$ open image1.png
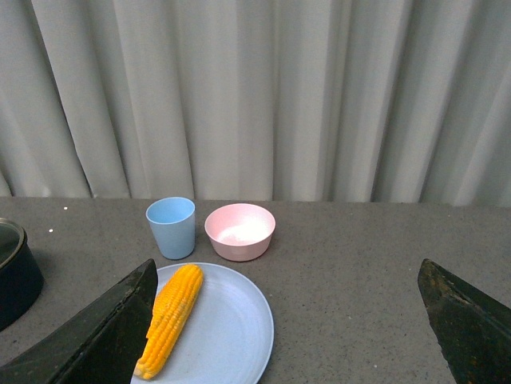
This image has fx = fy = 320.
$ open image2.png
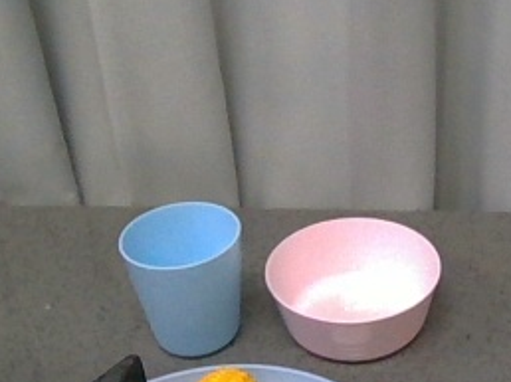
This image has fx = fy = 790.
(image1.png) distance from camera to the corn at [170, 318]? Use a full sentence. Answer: The estimated depth of the corn at [170, 318] from the camera is 0.375 meters.
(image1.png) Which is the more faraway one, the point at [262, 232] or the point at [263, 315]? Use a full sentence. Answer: Between the point at [262, 232] and the point at [263, 315], the greater distance from the camera belongs to the point at [262, 232].
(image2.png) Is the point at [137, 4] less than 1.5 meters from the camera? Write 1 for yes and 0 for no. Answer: 1
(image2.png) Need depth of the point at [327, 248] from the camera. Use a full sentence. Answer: The camera is separated from the point at [327, 248] by 0.586 meters.
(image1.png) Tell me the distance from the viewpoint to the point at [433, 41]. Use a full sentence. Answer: The point at [433, 41] lies at roughly 0.534 meters from the camera.
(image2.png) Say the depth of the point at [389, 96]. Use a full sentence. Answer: Measured from the camera, the point at [389, 96] is 0.627 meters away.
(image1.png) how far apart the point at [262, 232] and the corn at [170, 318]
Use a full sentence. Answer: distance from the point at [262, 232] to the corn at [170, 318] is roughly 0.239 meters
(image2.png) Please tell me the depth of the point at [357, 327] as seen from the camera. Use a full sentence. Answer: Looking through the camera, the point at [357, 327] is about 0.490 meters away.
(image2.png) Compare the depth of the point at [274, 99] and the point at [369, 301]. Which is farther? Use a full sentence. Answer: Ranking the point at [274, 99] and the point at [369, 301] by depth, the farther comes out as the point at [274, 99].
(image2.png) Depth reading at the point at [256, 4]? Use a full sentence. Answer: Relative to the camera, the point at [256, 4] sits at a depth of 0.617 meters.
